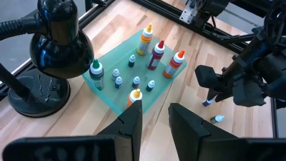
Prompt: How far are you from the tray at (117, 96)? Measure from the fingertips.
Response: roughly 314 mm

